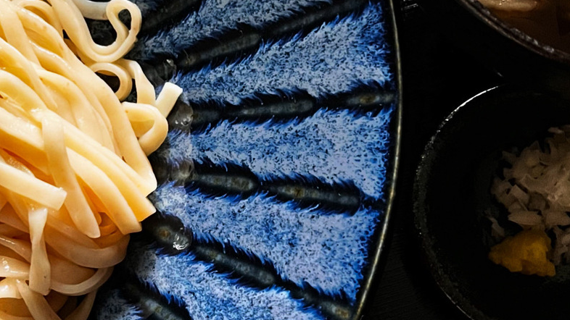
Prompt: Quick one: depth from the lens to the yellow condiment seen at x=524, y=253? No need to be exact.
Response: 44cm

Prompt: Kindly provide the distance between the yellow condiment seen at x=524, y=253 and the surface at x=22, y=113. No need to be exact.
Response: 18cm

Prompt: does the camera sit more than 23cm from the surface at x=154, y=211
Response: Yes

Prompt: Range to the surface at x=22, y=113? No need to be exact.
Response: 42cm

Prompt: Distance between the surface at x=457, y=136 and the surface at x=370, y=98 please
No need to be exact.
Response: 7cm

